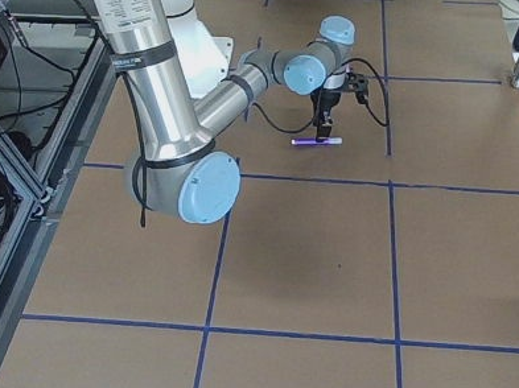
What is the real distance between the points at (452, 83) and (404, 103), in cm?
17.4
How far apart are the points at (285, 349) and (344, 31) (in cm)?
67.5
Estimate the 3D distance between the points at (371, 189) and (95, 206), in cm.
68.5
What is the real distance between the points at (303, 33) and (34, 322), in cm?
111.4
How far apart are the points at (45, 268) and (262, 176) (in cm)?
54.5
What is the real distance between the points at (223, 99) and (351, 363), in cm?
59.0
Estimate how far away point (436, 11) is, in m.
1.66
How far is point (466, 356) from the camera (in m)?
0.99
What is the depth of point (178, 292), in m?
1.07
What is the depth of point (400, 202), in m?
1.21
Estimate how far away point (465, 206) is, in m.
1.20
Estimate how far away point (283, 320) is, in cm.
103.4
